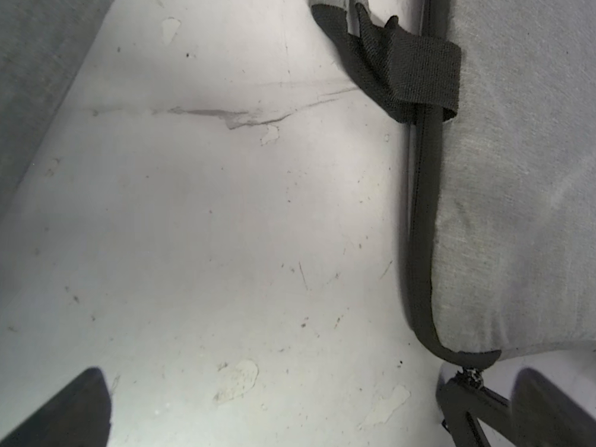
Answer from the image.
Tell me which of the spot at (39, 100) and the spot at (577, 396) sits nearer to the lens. The spot at (39, 100) is nearer the lens.
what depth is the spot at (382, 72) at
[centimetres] Roughly 19.8 cm.
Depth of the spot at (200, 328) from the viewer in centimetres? Depth: 15.9 cm.
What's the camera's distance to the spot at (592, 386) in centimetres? Depth: 38.2 cm.
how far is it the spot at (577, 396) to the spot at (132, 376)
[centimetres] That's roughly 37.9 cm.
